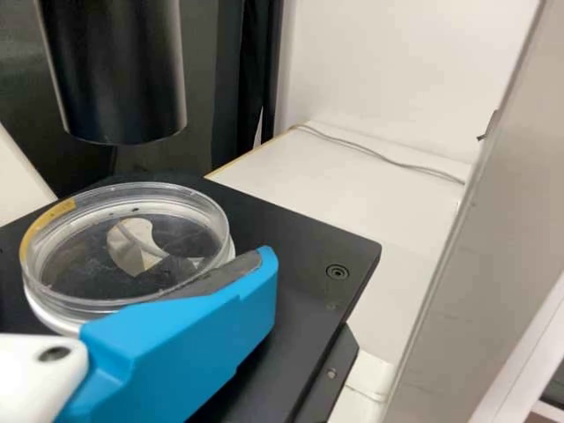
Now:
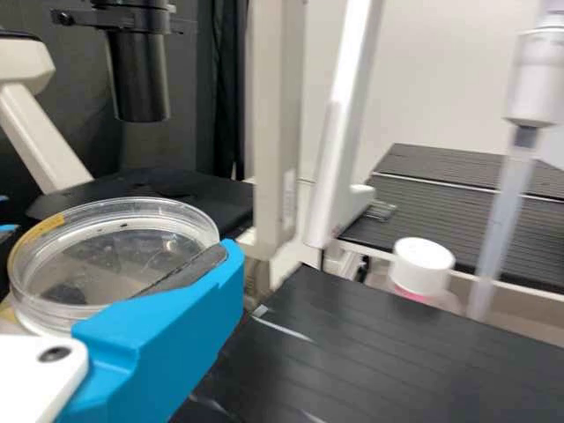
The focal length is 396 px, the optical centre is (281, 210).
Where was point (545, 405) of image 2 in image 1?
out of view
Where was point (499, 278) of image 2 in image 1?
out of view
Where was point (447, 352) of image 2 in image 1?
out of view
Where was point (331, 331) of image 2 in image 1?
out of view
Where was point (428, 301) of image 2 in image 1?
out of view
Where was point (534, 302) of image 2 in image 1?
out of view
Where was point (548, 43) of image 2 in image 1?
out of view
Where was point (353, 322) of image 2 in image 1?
out of view
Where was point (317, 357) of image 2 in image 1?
out of view
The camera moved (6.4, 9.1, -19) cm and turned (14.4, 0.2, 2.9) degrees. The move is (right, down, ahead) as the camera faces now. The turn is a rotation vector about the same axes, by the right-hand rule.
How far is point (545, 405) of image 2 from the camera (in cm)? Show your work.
In image 1: out of view, so can't triangulate
Estimated depth ≈ 19.3 cm
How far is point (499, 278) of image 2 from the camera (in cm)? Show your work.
In image 1: out of view, so can't triangulate
Estimated depth ≈ 31.3 cm
